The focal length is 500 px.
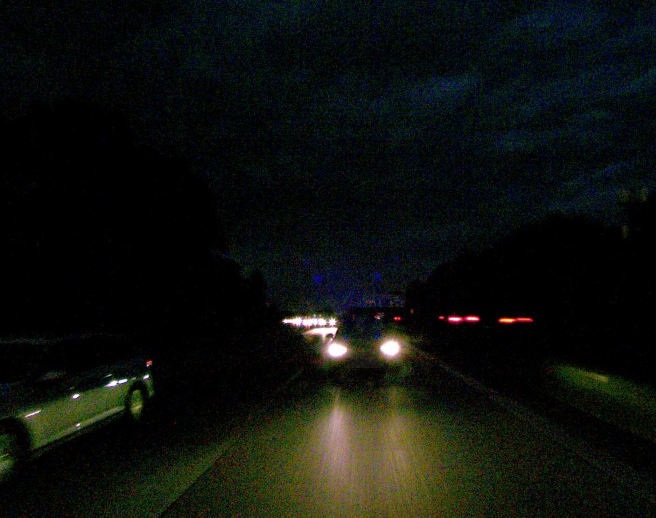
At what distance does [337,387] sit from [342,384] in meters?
0.65

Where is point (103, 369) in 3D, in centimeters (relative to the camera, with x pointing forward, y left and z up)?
(688, 306, -152)

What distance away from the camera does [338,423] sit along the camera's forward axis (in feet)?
24.3

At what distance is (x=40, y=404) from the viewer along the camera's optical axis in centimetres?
527

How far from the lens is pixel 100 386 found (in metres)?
6.43

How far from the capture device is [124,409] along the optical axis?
6.94m

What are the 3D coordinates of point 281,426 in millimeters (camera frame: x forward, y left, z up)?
(7425, 720, -2557)

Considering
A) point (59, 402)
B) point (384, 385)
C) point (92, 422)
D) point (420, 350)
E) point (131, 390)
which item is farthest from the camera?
point (420, 350)

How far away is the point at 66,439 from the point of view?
5.57 m

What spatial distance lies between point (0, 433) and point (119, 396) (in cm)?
220

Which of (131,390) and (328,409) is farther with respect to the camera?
(328,409)

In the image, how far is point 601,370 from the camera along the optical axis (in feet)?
21.7

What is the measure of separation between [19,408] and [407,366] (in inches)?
461

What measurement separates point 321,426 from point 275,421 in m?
0.92

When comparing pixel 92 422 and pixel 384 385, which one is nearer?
pixel 92 422

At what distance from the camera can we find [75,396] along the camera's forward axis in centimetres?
586

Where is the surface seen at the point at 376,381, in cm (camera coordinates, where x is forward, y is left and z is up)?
(1194, -120, -301)

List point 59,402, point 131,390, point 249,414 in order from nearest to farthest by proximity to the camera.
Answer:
point 59,402 → point 131,390 → point 249,414

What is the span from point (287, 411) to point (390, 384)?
11.8ft

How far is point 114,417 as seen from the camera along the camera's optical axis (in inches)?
263

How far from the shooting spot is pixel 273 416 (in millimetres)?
8229

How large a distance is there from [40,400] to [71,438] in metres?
0.68

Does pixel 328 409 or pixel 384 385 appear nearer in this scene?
pixel 328 409
